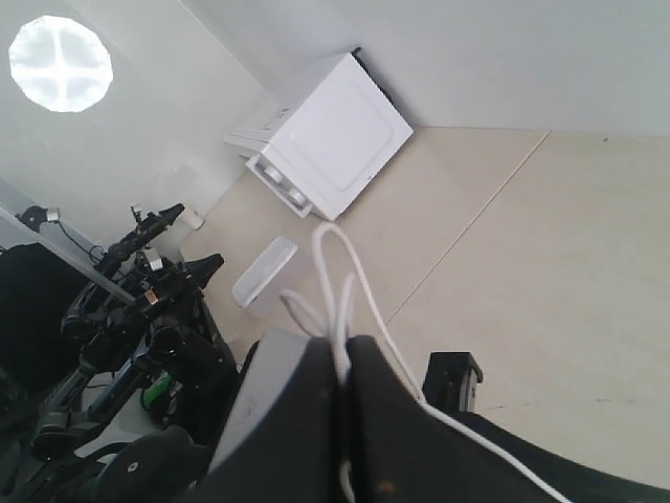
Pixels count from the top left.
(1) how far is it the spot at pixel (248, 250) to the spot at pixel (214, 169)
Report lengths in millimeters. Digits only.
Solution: 685
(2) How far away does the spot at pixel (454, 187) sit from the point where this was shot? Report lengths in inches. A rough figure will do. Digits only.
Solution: 39
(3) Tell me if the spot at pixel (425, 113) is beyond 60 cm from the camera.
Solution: yes
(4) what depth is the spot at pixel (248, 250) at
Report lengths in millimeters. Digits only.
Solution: 1514
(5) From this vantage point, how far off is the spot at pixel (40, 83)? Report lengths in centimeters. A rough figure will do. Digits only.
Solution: 178
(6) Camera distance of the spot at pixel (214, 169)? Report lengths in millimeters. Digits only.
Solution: 2081
